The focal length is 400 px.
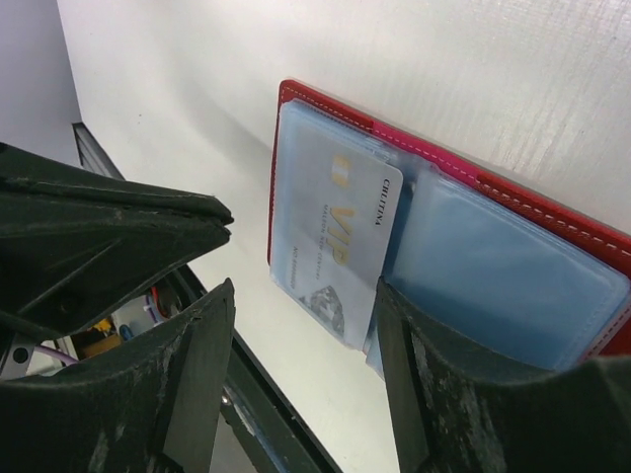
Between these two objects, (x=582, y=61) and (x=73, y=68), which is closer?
(x=582, y=61)

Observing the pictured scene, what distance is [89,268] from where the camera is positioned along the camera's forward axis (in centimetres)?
15.1

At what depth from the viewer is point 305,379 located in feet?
0.809

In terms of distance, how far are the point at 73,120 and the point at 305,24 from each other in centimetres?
58.3

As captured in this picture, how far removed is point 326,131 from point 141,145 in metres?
0.283

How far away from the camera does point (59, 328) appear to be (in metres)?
0.155

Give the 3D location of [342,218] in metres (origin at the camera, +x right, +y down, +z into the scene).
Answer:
(0.011, -0.007, 0.154)

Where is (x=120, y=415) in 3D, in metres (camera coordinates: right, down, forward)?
(-0.031, 0.029, 0.064)

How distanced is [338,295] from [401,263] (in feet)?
0.137

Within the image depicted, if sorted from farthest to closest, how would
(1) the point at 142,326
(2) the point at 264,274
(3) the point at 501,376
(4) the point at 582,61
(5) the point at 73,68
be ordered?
(1) the point at 142,326, (5) the point at 73,68, (2) the point at 264,274, (4) the point at 582,61, (3) the point at 501,376

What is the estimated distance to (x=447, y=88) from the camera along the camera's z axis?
4.59 inches

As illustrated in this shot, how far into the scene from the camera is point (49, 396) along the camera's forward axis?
4.7 cm

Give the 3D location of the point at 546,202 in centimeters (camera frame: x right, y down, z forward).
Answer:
(6.0, -0.9, 10.1)

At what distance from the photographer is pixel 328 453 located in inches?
10.16

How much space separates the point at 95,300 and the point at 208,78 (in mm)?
138

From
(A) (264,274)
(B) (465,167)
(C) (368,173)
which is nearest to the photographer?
(B) (465,167)

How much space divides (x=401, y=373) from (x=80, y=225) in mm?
110

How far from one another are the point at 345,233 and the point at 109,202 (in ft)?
0.282

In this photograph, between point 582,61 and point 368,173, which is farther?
point 368,173

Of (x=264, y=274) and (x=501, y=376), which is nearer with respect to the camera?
(x=501, y=376)

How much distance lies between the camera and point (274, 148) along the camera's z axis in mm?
190

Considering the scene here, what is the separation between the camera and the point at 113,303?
0.525 feet

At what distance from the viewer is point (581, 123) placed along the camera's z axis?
92mm
